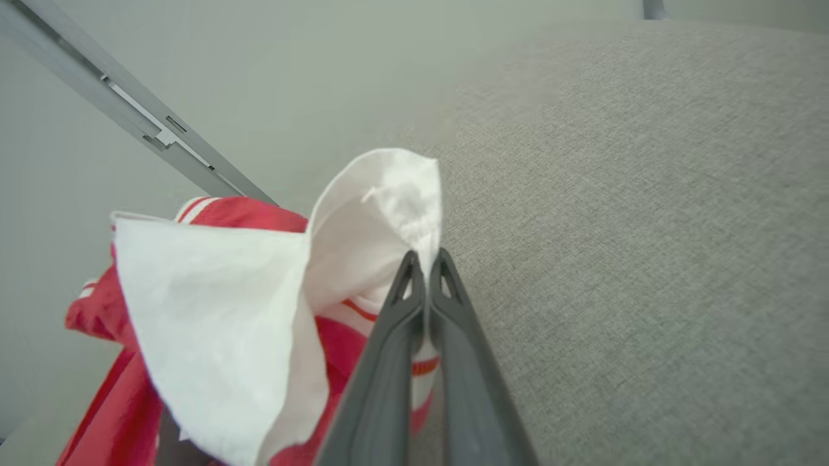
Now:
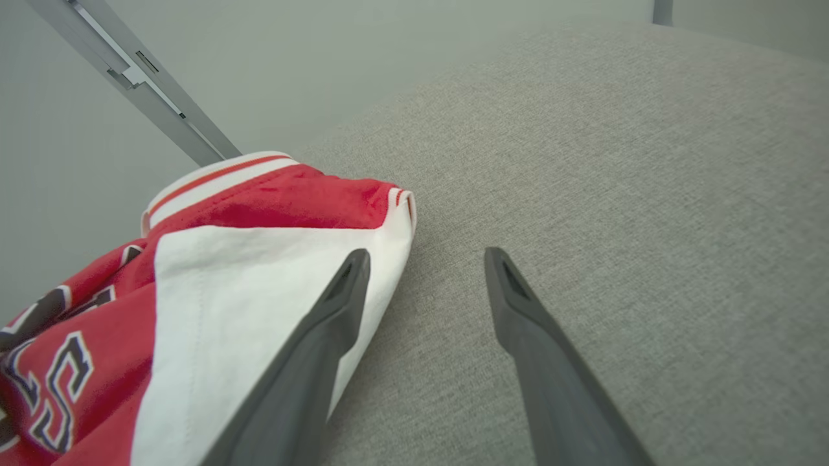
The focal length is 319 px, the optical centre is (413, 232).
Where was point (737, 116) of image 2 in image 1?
[695, 97]
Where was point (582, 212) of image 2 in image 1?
[551, 208]
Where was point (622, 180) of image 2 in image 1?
[586, 174]
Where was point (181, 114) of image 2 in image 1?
[210, 166]
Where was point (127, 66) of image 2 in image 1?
[159, 130]
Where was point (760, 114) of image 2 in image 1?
[718, 92]
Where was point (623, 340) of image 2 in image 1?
[587, 320]
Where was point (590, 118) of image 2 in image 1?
[559, 120]
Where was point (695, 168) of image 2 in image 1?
[654, 153]
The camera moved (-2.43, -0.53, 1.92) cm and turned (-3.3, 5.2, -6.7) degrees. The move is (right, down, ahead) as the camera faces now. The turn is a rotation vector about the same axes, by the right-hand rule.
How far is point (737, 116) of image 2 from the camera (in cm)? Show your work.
In image 1: (695, 97)
Lens distortion: too large to triangulate
Depth ~ 16.7 cm
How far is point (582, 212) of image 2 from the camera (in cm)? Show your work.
In image 1: (551, 208)
Lens distortion: small
Without the rotation = (551, 208) rotated by (3.3, -5.2, 6.7) degrees = (521, 205)
Shift in x = 521 - 582 = -61 px
Pixels from centre = 521 - 413 = 108 px
Depth = (focal length * move right - pixels from centre * move ahead) / shift = (319 * (-2.43) - 108 * 1.92) / (-61) = (-775.17 - 207.36) / (-61) = -982.53 / (-61) = 16.1 cm
